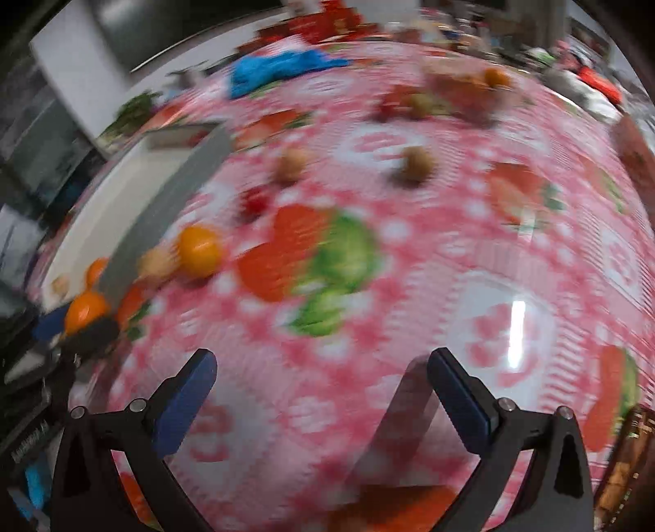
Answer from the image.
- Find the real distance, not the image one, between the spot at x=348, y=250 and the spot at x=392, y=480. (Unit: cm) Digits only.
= 12.9
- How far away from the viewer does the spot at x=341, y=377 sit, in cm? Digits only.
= 11.7
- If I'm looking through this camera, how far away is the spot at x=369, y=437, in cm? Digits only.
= 10.2
